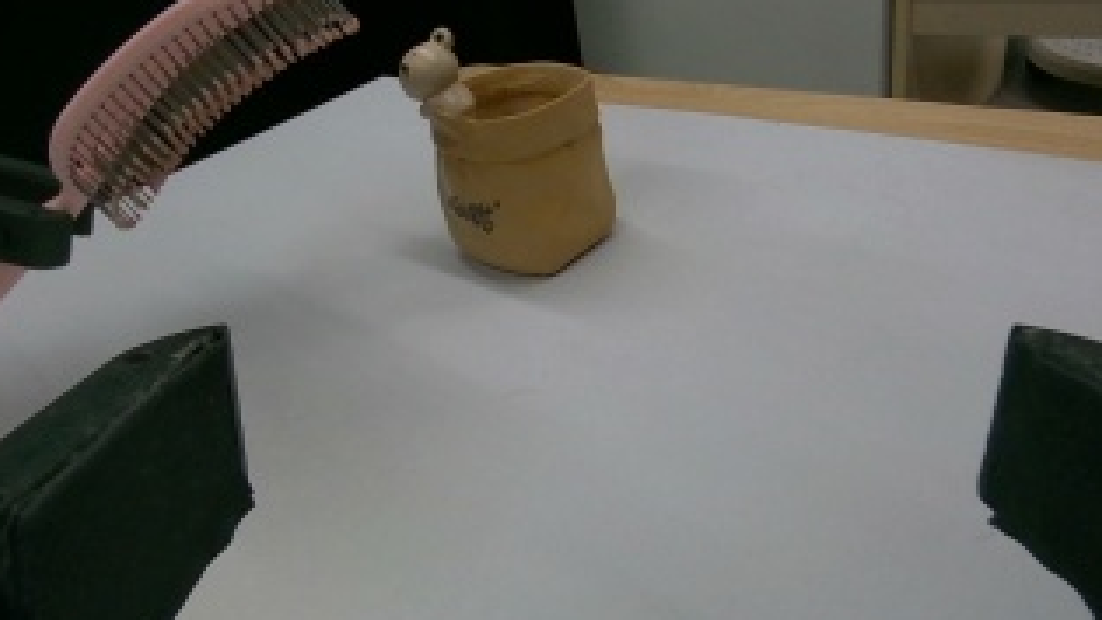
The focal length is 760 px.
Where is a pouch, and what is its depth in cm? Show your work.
Location: (523, 173)
Edges: (440, 183), (602, 155)
Span in the image = sqrt((602 - 440)^2 + (183 - 155)^2) = 164 px
True span: about 7.3 cm
Distance = focal length * true span / span in the image = 760 * 7.3 / 164 = 33.8 cm
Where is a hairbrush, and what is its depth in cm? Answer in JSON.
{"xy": [176, 54], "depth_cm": 25.0}
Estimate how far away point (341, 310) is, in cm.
35.9
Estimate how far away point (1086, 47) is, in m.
1.638
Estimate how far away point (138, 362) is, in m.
0.081
